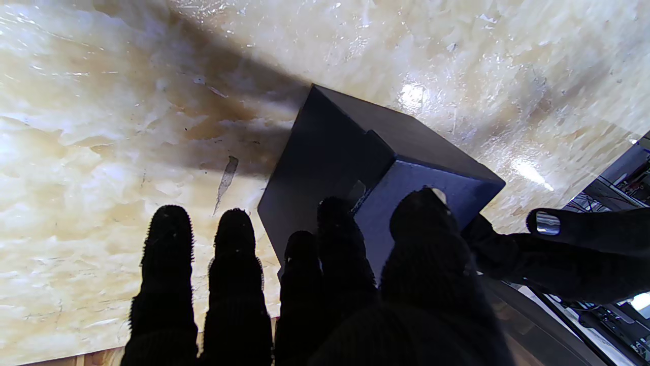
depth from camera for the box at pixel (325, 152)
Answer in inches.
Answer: about 7.3 in
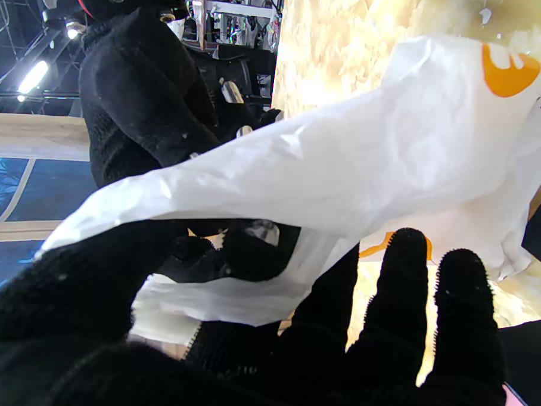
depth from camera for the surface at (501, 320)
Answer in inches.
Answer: about 9.1 in
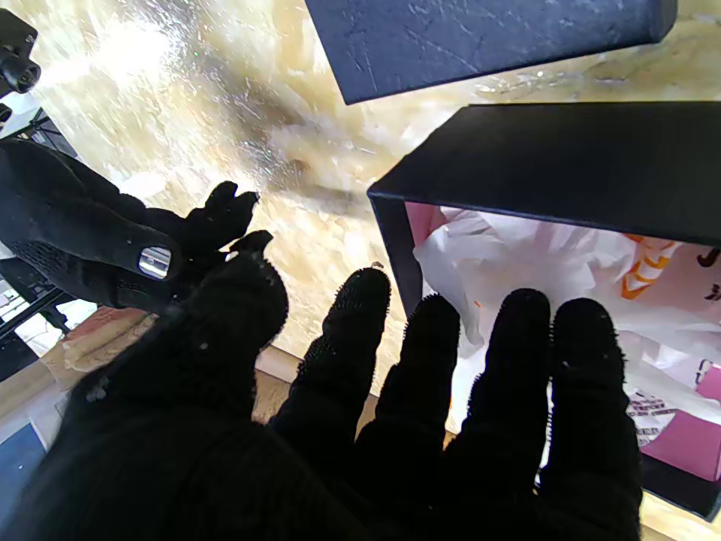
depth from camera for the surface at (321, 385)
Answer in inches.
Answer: about 4.6 in
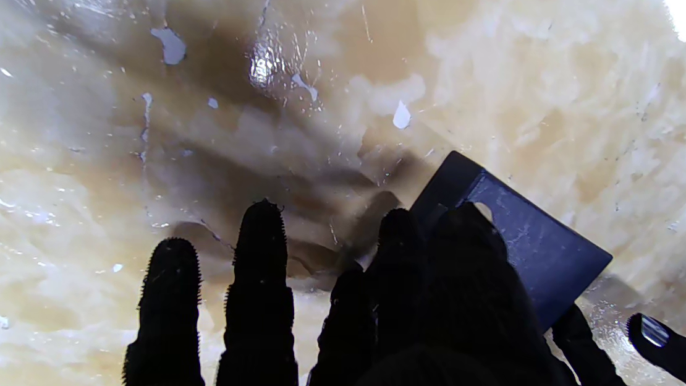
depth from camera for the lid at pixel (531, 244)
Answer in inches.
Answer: about 7.2 in
